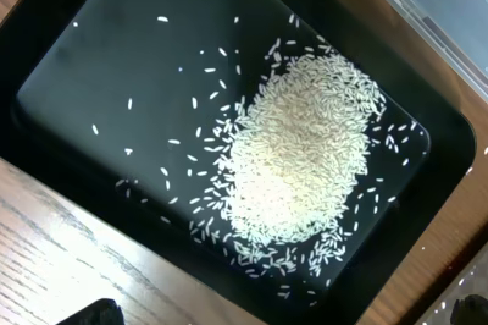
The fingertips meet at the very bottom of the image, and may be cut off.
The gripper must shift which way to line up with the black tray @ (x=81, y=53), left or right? left
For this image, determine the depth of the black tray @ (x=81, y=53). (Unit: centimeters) 24.4
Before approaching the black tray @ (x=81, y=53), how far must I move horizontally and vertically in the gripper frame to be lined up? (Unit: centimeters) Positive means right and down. -12.7, -3.4
